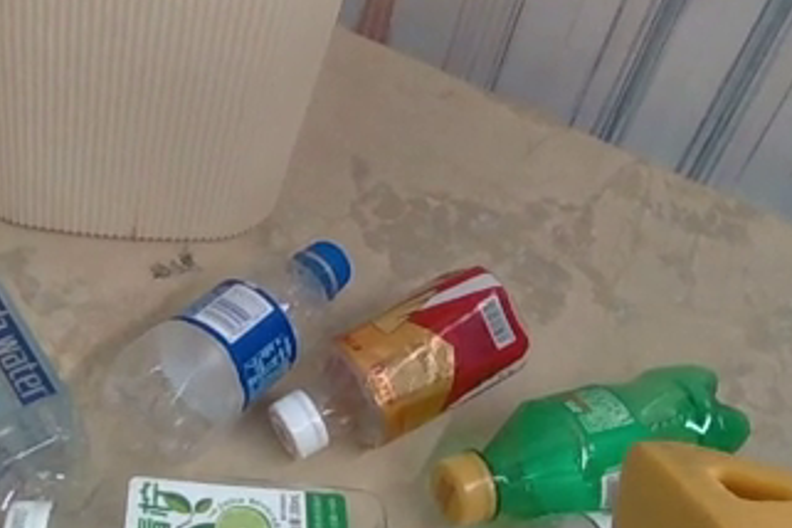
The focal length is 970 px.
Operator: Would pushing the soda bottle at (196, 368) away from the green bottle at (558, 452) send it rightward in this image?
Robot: no
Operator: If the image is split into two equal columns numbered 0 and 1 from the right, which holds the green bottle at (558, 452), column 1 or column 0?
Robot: column 0
